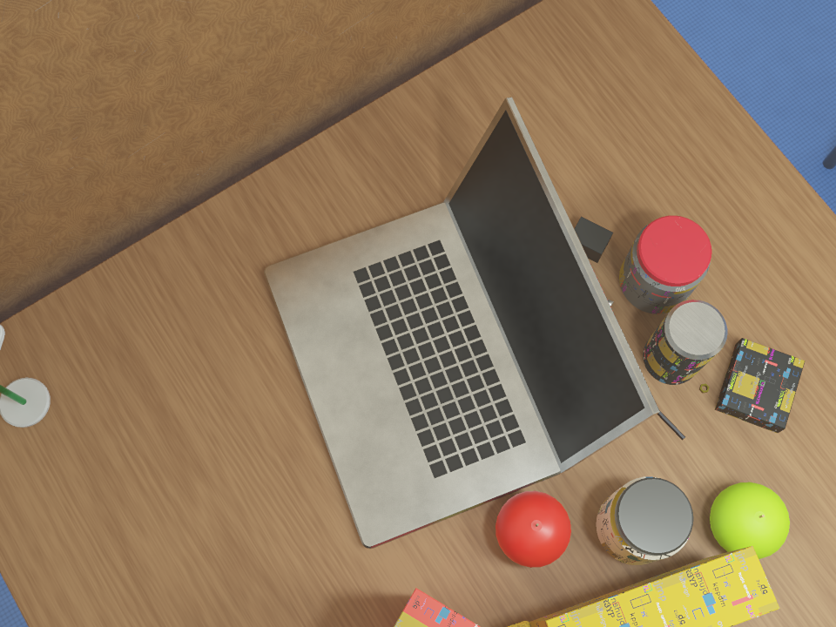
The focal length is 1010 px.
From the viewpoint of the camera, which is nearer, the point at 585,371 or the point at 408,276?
the point at 585,371

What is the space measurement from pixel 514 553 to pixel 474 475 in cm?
10.5

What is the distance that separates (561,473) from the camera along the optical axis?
1.138 meters

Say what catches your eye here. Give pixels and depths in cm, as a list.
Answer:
- box (759, 385): 113.7 cm
- block (592, 238): 119.0 cm

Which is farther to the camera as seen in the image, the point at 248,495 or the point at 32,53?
the point at 248,495

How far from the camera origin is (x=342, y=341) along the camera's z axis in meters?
1.174

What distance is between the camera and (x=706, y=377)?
1.169 m

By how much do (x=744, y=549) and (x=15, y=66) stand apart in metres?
0.802

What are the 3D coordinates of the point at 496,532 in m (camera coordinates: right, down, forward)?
(0.084, 0.234, 1.077)

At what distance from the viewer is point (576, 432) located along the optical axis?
107.3 centimetres

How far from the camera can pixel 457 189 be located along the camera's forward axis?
46.63 inches

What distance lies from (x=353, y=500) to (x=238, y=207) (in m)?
0.387

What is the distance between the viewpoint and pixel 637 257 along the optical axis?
1.116 m

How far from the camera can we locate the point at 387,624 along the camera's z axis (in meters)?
1.091

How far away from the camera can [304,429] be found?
1156mm

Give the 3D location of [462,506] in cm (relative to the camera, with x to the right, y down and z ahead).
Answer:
(5.0, 21.3, 111.6)

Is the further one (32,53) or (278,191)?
(278,191)

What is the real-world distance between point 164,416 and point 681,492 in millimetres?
579
